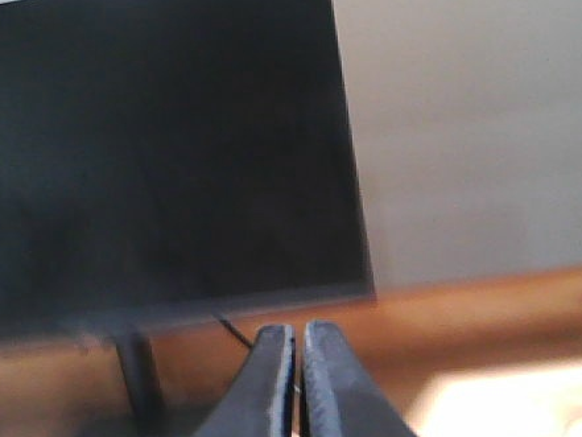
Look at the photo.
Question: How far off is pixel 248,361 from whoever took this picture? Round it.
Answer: It's about 10 cm away.

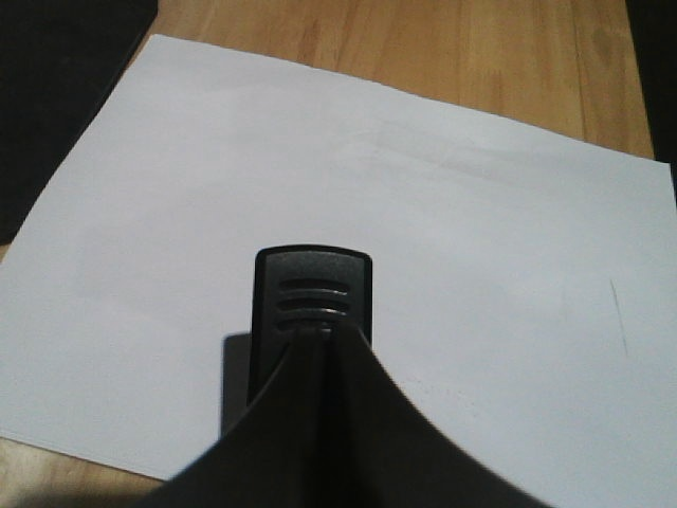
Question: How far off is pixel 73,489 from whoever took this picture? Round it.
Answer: It's about 18 cm away.

